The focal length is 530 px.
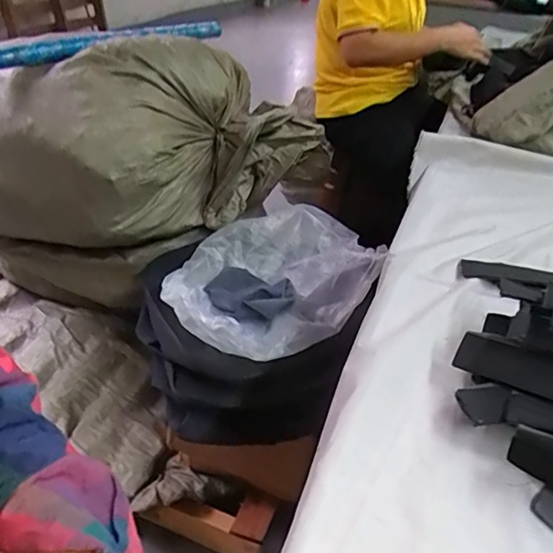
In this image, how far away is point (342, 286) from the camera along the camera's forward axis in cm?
101.6

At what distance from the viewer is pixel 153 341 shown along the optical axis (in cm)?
98.7

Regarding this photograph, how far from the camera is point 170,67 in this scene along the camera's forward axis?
1152mm

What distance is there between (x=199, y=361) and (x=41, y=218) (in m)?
0.504

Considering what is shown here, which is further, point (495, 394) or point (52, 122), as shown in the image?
point (52, 122)

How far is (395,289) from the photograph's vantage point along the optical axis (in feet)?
2.248

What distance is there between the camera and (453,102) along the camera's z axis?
4.487ft

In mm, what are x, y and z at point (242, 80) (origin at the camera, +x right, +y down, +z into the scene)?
(-92, -535, 1441)

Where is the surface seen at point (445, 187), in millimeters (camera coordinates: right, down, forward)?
(307, -161, 961)

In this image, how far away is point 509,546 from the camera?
1.274 ft

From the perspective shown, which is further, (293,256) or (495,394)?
(293,256)

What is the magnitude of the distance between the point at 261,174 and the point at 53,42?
1.703ft

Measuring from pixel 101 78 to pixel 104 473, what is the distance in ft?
3.167

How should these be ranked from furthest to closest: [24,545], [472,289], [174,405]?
[174,405] > [472,289] > [24,545]

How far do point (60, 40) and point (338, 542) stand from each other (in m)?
1.126

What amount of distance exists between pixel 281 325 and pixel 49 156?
560 millimetres

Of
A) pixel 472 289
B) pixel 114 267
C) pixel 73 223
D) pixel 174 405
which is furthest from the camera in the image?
pixel 114 267

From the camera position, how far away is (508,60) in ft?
4.583

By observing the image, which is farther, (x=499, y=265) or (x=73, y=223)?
(x=73, y=223)

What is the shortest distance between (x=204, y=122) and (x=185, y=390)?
644mm

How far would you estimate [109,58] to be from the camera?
109.8cm

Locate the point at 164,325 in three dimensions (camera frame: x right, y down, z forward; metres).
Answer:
(-0.207, 0.090, 0.976)

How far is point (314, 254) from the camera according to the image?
1101 mm
